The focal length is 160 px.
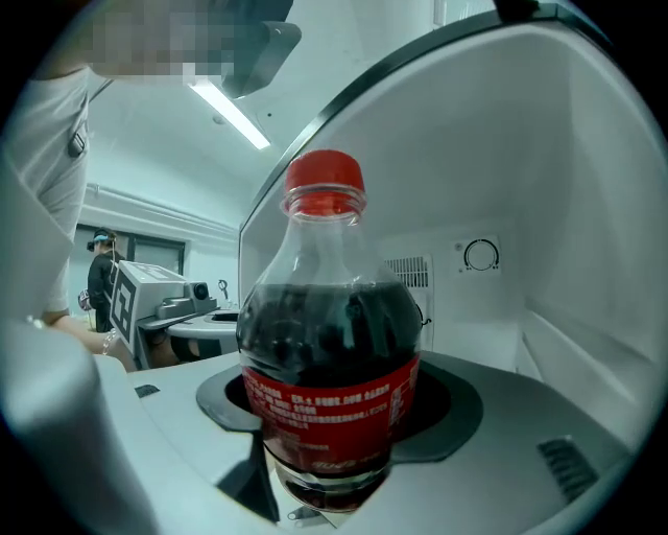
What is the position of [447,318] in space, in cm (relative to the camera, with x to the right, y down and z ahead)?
(16.8, 7.8, 20.1)

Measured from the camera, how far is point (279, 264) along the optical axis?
0.239 ft

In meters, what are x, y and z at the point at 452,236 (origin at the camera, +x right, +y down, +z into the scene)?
(0.172, -0.044, 0.198)

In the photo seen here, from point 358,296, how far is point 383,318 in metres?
0.015

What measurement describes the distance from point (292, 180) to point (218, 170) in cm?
361.8

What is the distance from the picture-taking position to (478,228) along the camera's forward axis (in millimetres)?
169

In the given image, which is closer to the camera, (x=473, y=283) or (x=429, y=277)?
(x=473, y=283)

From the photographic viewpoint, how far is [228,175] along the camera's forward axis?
8.340 ft

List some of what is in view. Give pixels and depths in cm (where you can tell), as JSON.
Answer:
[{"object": "bottle", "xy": [328, 355], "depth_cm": 5.1}, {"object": "person", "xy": [102, 276]}, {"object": "dial", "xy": [481, 254], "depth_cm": 16.8}]

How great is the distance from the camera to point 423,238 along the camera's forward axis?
0.762 ft

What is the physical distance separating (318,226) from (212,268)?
10.558 ft

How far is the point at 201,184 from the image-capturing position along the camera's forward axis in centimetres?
207.1

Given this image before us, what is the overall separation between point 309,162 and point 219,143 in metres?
3.329

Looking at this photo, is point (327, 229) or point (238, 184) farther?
point (238, 184)

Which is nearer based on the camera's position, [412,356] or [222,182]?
[412,356]

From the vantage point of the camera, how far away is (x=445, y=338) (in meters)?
0.200

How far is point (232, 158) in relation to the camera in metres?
2.276

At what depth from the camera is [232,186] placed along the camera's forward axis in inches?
105.30
